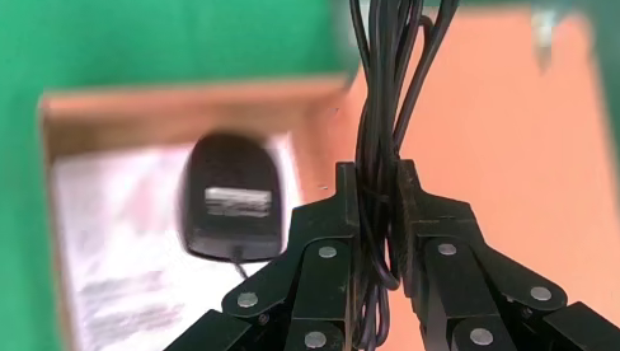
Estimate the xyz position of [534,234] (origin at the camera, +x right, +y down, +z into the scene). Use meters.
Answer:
(0.160, 0.042, 0.386)

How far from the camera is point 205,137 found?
34.7cm

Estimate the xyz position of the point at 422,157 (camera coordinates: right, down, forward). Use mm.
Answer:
(74, -12, 359)

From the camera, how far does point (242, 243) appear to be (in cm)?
32.1

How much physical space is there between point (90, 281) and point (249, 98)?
139 millimetres

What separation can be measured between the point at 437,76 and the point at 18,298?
284 mm

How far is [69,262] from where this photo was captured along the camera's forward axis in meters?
0.312

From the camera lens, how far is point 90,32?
34.0 centimetres

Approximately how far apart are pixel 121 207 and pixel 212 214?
5.6 cm

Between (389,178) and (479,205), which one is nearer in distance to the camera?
(389,178)

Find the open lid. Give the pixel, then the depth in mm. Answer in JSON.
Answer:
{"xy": [511, 157], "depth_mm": 389}

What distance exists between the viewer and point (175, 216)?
0.342 m

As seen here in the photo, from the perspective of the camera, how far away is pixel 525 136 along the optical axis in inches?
15.64

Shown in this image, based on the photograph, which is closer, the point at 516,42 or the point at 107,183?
the point at 107,183

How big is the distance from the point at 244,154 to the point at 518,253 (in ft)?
0.658

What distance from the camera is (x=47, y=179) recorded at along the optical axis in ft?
1.038

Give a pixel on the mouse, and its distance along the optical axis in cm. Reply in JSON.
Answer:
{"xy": [230, 196], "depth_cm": 32.0}

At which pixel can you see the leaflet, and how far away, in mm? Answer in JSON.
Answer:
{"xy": [116, 284], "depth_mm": 322}

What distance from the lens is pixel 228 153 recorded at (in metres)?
0.329

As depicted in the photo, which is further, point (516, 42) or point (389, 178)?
point (516, 42)
